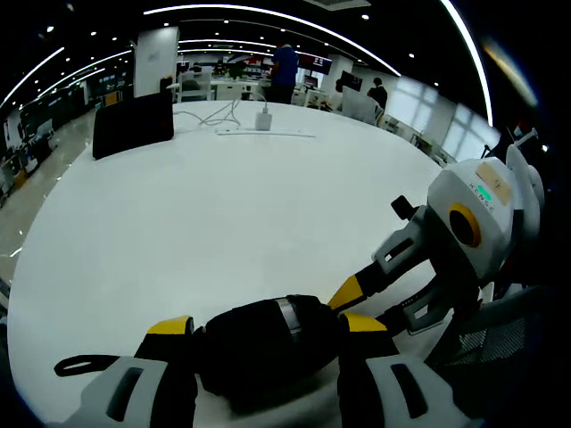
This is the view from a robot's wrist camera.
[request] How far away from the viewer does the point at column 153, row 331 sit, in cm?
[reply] 7.3cm
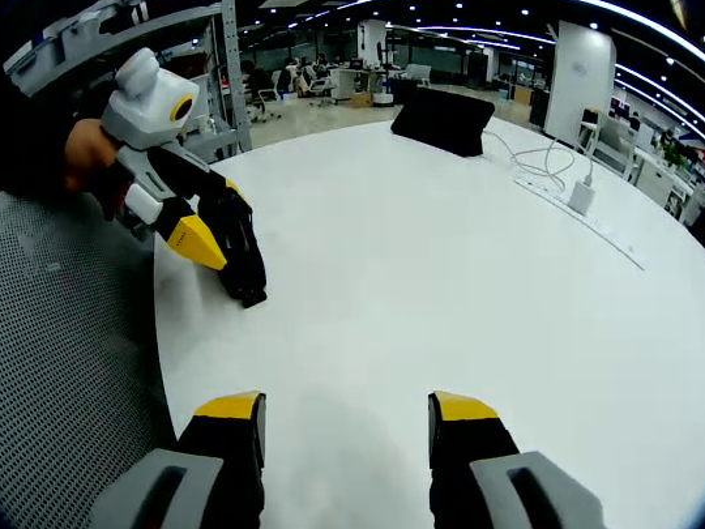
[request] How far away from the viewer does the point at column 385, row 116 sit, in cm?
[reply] 368.5cm
